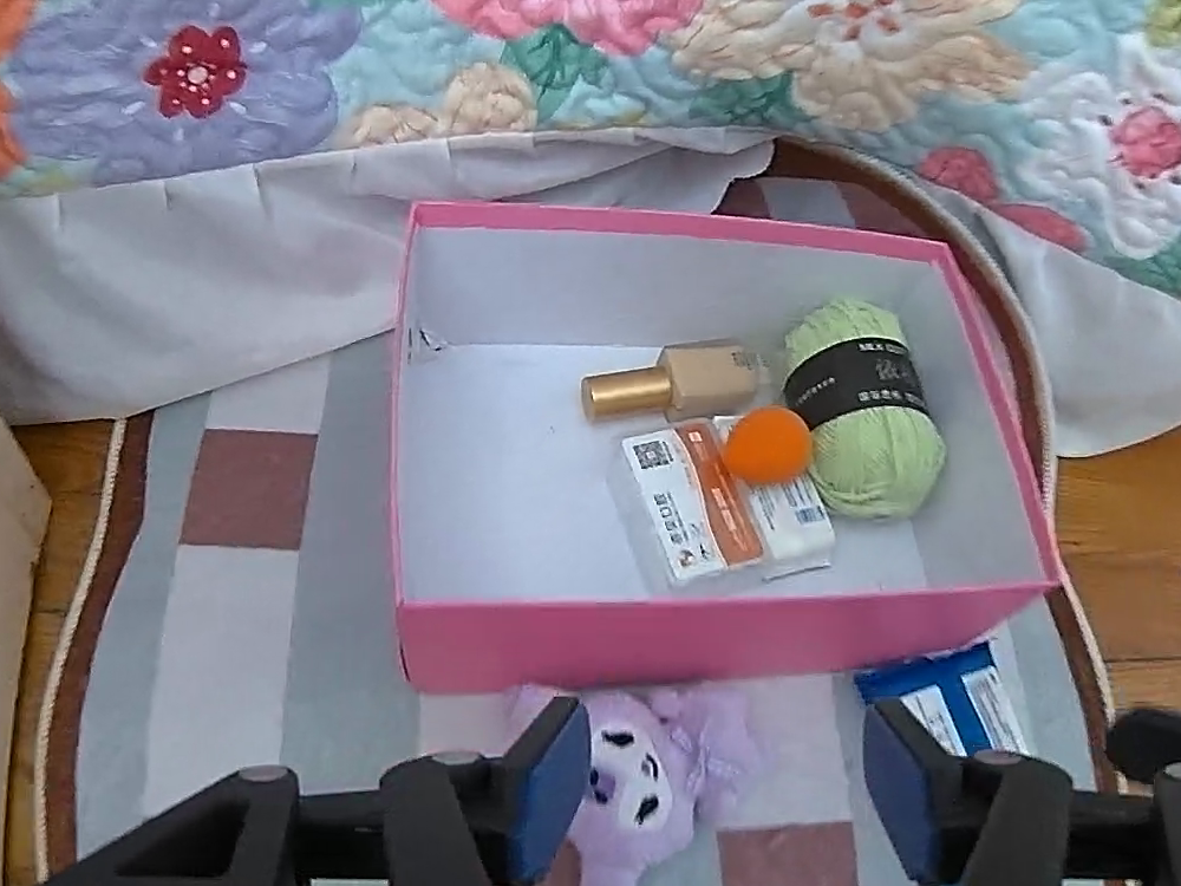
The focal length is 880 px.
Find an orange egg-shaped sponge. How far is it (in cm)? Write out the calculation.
Location: (765, 451)
Edge pixels: (724, 457), (810, 435)
Size in pixels = √((810 - 724)² + (457 - 435)²) = 89 px
Physical size ≈ 4.6 cm
Distance = focal length · physical size / size in pixels = 880 · 4.6 / 89 = 45.5 cm
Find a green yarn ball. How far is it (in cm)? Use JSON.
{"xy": [883, 457], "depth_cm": 44.1}
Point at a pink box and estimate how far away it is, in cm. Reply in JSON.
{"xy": [516, 564], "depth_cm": 42.9}
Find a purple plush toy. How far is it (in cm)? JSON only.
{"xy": [673, 755], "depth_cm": 36.8}
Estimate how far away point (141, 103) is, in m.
0.295
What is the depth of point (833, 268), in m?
0.467
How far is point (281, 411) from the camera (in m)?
0.435
